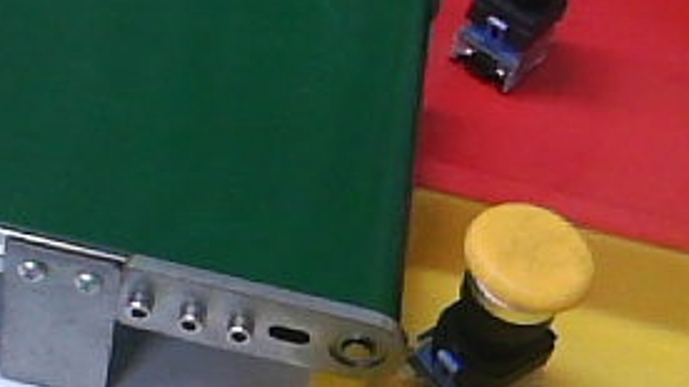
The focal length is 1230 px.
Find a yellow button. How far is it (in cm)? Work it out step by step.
Position in the image: (527, 255)
Endpoints: (503, 205), (554, 313)
Size in pixels = sqrt((554 - 503)**2 + (313 - 205)**2) = 119 px
Actual size ~ 3.6 cm
Depth = focal length * actual size / size in pixels = 1230 * 3.6 / 119 = 37.2 cm
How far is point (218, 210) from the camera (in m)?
0.351
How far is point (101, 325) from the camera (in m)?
0.354
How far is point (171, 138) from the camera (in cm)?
36.6
